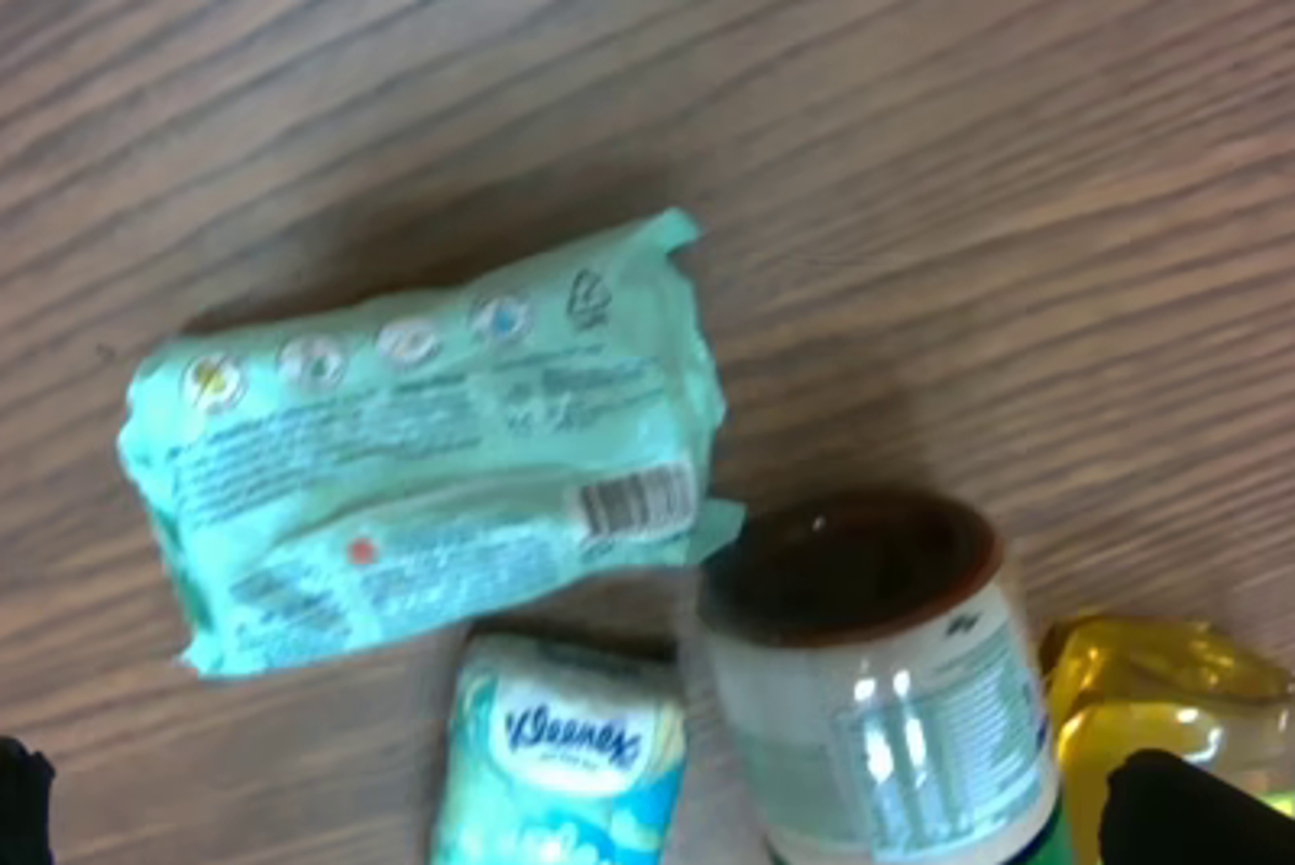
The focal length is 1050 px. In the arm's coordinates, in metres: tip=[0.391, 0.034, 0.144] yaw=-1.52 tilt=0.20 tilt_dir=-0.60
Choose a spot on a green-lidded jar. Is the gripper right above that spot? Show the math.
Green-lidded jar: pixel (866, 636)
Where the gripper would land: (531, 421)
Error right in the image ≈ 0.059 m
Error up in the image ≈ -0.031 m
Image right, in the arm's axes = (cos(yaw), sin(yaw)) = (cos(-1.52), sin(-1.52)) = (0.051, -0.999)
Image up, in the arm's axes = (-sin(yaw), cos(yaw)) = (0.999, 0.051)
Move = error right × image right + error up × image up = 0.059 × (0.051, -0.999) + (-0.031) × (0.999, 0.051) = (-0.028, -0.061) m
Target = tip + move = (0.391, 0.034) + (-0.028, -0.061) = (0.363, -0.027) m
Distance to move = √((-0.028)² + (-0.061)²) = 0.067 m
Lined up (within 0.02 m)? 0.067 ≥ 0.02, so no
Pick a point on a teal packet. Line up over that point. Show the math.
Teal packet: pixel (412, 455)
Where the gripper would land: (531, 421)
Error right in the image ≈ -0.024 m
Error up in the image ≈ -0.007 m
Image right, in the arm's axes = (cos(yaw), sin(yaw)) = (cos(-1.52), sin(-1.52)) = (0.051, -0.999)
Image up, in the arm's axes = (-sin(yaw), cos(yaw)) = (0.999, 0.051)
Move = error right × image right + error up × image up = -0.024 × (0.051, -0.999) + (-0.007) × (0.999, 0.051) = (-0.008, 0.024) m
Target = tip + move = (0.391, 0.034) + (-0.008, 0.024) = (0.383, 0.058) m
Distance to move = √((-0.008)² + 0.024²) = 0.025 m
Lined up before the move (within 0.02 m)? 0.025 ≥ 0.02, so no
